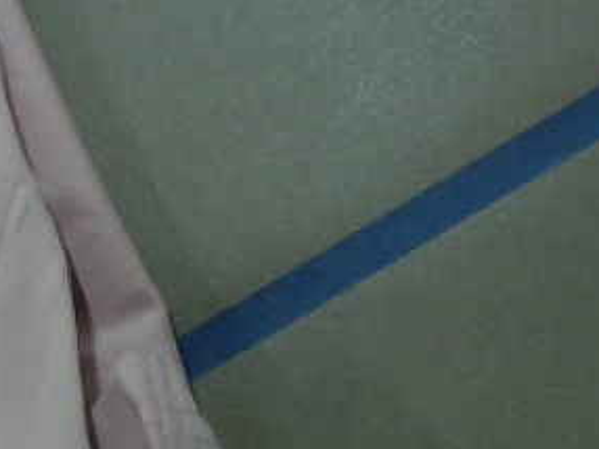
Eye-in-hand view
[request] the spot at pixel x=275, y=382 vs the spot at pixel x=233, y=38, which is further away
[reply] It's the spot at pixel x=233, y=38.
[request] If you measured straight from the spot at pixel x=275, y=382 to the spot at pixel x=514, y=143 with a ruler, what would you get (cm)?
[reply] Looks like 7.0 cm.
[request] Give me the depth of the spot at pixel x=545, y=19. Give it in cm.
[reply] It's about 21.4 cm away.
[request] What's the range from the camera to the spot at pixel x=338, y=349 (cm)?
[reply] The spot at pixel x=338, y=349 sits about 19.7 cm away.
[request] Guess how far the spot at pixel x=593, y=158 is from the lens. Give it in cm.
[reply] I'd estimate 20.1 cm.
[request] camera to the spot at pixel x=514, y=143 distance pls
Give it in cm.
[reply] Estimated at 20.5 cm.
